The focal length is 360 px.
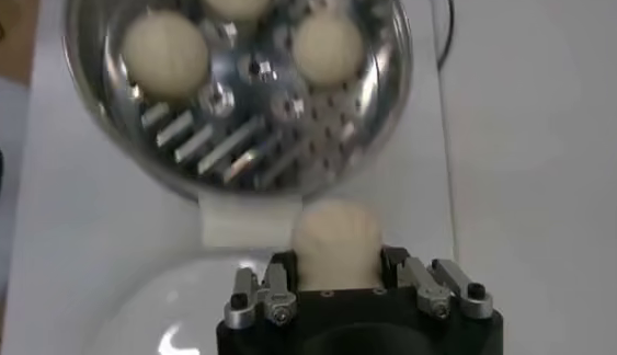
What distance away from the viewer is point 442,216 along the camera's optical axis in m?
0.574

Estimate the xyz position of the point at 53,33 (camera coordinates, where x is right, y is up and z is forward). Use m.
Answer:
(-0.342, 0.193, 0.491)

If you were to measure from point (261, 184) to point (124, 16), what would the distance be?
0.701ft

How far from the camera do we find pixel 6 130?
0.903 metres

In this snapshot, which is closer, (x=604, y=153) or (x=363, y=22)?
(x=363, y=22)

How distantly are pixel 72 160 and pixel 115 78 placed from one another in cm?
18.4

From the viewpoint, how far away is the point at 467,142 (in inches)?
23.80

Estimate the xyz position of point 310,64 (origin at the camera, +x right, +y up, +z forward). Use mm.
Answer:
(3, 113, 360)

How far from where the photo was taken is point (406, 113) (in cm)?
59.3

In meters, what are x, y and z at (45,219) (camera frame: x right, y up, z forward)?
(-0.322, -0.052, 0.451)

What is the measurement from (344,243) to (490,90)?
0.550 meters

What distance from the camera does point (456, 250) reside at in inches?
22.33

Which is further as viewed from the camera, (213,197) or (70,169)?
(70,169)

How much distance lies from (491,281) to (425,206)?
16.3 cm

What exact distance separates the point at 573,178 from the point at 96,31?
0.758 metres

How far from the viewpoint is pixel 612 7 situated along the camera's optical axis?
709 millimetres

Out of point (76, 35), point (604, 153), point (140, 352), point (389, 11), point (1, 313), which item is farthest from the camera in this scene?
point (1, 313)

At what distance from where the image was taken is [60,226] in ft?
1.486

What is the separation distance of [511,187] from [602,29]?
408mm

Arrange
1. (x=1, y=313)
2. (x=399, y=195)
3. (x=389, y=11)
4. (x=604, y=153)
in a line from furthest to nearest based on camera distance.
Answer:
1. (x=1, y=313)
2. (x=604, y=153)
3. (x=399, y=195)
4. (x=389, y=11)

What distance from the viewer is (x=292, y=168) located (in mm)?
376

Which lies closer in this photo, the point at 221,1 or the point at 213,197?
the point at 213,197

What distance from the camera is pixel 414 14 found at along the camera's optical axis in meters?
0.593
